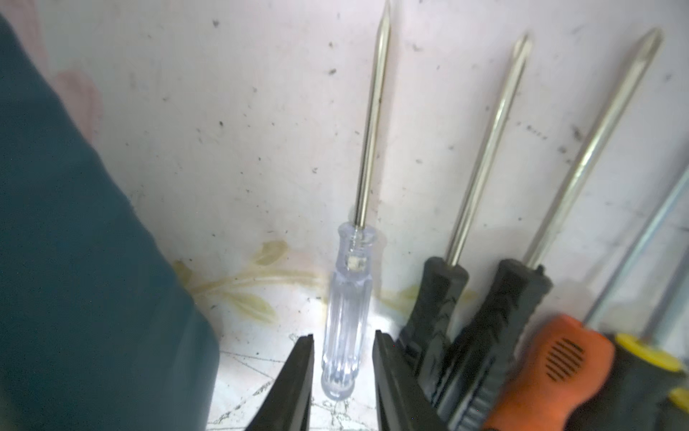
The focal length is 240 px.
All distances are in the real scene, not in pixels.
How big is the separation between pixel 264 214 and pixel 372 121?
5.8cm

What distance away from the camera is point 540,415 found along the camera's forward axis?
84mm

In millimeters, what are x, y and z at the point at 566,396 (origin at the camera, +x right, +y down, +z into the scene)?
(77, 58, 81)

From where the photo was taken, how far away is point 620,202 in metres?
0.079

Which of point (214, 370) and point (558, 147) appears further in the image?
point (214, 370)

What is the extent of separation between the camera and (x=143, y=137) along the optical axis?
0.112m

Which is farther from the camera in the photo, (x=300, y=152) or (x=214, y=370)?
(x=214, y=370)

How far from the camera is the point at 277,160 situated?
3.93 inches

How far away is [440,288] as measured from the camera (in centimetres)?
8.9

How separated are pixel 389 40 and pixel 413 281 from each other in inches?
3.34

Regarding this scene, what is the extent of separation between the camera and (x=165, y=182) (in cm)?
11.4

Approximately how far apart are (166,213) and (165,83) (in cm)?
5.5

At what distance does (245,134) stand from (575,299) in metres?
0.141

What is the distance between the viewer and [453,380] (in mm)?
90

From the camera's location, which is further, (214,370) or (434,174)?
(214,370)

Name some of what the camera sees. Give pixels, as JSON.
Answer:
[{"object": "clear-handled screwdriver", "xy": [349, 317]}]

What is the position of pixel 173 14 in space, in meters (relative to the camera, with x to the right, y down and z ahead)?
(-0.068, -0.074, 0.097)

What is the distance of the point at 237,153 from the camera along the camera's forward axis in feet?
0.337
